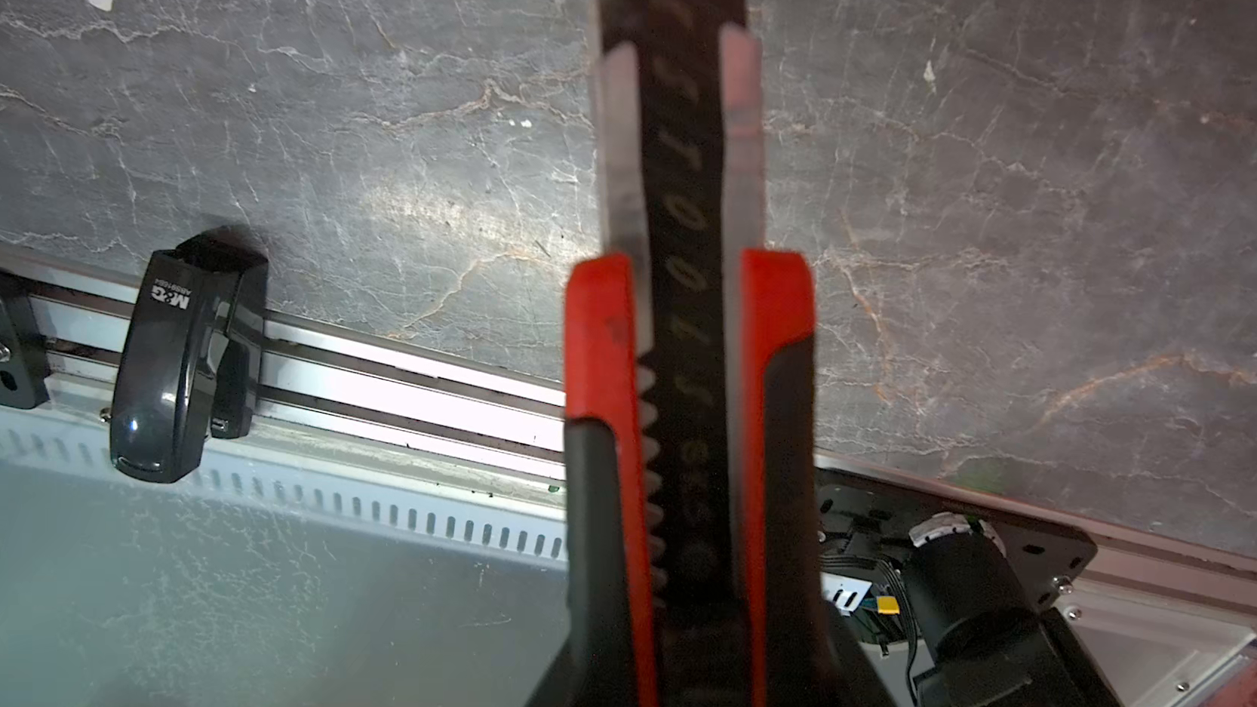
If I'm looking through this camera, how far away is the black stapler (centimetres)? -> 22.0 cm
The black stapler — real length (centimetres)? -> 10.7 cm
